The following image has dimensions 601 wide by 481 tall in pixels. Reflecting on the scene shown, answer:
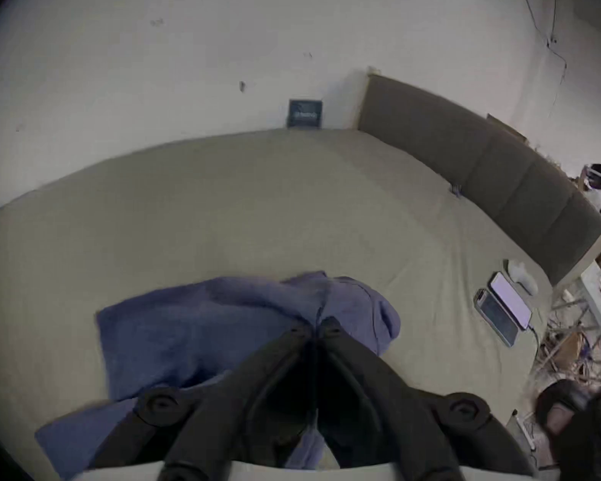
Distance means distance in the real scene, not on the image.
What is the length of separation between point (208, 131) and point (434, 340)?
3.100 feet

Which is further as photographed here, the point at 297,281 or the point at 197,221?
the point at 197,221

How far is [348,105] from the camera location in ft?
3.14

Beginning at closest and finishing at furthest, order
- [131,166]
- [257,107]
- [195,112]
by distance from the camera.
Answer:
1. [131,166]
2. [195,112]
3. [257,107]

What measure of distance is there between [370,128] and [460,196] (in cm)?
51.6

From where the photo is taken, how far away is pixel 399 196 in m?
0.54

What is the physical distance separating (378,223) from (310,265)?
0.20 meters

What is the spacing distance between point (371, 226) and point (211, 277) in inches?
12.85

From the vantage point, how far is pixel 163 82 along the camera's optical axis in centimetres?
51.4

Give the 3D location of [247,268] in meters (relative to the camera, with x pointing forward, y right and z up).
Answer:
(0.330, -0.082, -0.044)

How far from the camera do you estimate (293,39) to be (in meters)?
0.60

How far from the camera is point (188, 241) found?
1.134ft

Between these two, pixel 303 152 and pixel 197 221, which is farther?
pixel 303 152

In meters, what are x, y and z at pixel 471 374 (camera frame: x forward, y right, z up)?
(0.239, 0.279, -0.231)

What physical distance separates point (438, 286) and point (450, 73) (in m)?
1.63

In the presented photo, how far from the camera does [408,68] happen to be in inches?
35.76

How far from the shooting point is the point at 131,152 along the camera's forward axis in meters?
0.59

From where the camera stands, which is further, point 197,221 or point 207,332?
point 197,221

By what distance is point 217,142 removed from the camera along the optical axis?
2.147 feet

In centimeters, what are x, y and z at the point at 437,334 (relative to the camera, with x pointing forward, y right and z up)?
(29.0, 22.2, -15.9)

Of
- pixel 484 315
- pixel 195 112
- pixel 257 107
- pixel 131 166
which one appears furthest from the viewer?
pixel 257 107

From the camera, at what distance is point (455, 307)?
1.070ft

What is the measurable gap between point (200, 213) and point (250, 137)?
17.52 inches
